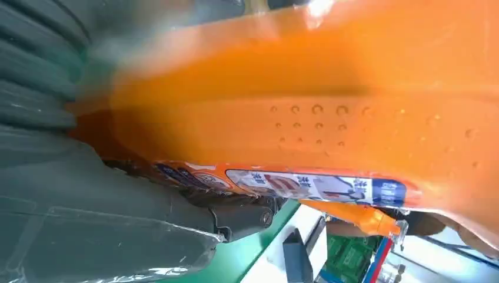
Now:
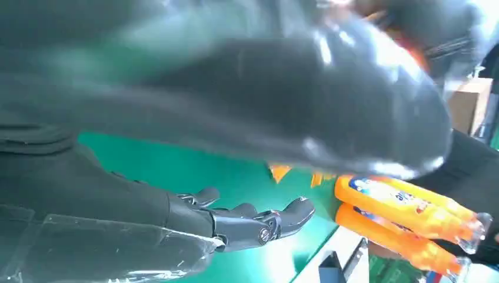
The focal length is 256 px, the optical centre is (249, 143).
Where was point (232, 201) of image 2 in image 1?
hidden
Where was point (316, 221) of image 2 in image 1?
hidden
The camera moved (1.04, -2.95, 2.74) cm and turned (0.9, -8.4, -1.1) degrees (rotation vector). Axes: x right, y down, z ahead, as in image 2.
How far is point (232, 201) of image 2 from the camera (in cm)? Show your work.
Match in image 1: hidden, so can't triangulate
Depth by eye ≈ 43.4 cm
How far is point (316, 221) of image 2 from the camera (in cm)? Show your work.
Match in image 1: hidden, so can't triangulate
Depth by eye ≈ 62.1 cm
